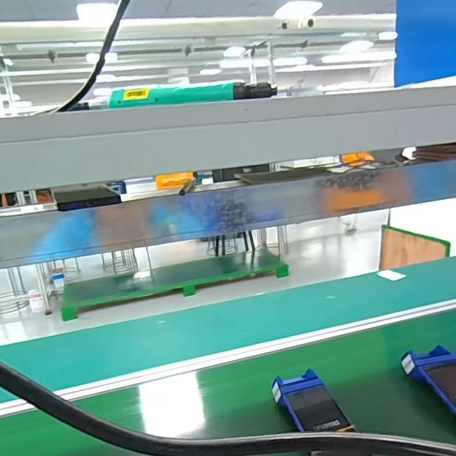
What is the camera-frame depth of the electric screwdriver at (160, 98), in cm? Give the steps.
Edge pixels: (78, 103), (278, 90)
True size parallel to the image plane: about 23.8 cm
Apparent size = sqrt((278 - 78)^2 + (103 - 90)^2) = 200 px
Focal length: about 410 px
Depth = focal length * true size / apparent size = 410 * 23.8 / 200 = 48.8 cm
